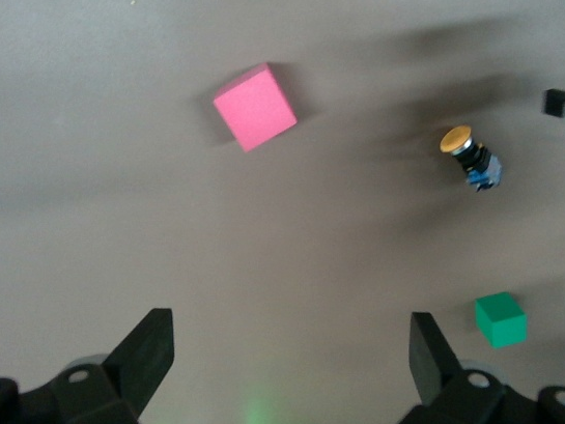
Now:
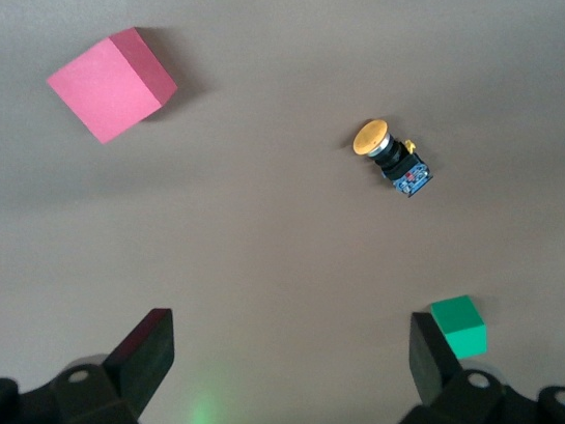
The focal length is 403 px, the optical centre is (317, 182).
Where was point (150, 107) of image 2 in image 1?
[287, 123]
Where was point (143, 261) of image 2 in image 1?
[239, 258]
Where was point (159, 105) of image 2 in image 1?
[295, 121]
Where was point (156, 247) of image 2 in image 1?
[252, 245]
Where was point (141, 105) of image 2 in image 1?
[279, 121]
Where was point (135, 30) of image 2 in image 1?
[267, 65]
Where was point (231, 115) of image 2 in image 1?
[330, 133]
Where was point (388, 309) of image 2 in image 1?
[439, 304]
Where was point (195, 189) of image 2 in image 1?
[292, 194]
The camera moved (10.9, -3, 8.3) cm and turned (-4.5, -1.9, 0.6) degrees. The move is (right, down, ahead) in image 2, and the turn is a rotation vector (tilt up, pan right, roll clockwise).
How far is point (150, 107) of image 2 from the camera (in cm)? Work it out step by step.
Same point in image 1: (287, 123)
Lens distortion: small
Without the rotation = (287, 123) rotated by (4.5, 1.9, -0.6) degrees = (299, 91)
Parallax in x = 299 - 150 = 149 px
Pixels from centre = 299 - 317 = -18 px
Depth = (focal length × move right - pixels from centre × move ahead) / parallax = (403 × 10.9 - (-18) × 8.3) / 149 = (4392.7 - (-149.4)) / 149 = 4542.1 / 149 = 30.5 cm
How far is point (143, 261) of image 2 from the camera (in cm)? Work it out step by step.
Same point in image 1: (239, 258)
Lens distortion: small
Without the rotation = (239, 258) rotated by (4.5, 1.9, -0.6) degrees = (254, 226)
Parallax in x = 254 - 143 = 111 px
Pixels from centre = 254 - 317 = -63 px
Depth = (focal length × move right - pixels from centre × move ahead) / parallax = (403 × 10.9 - (-63) × 8.3) / 111 = (4392.7 - (-522.9)) / 111 = 4915.6 / 111 = 44.3 cm
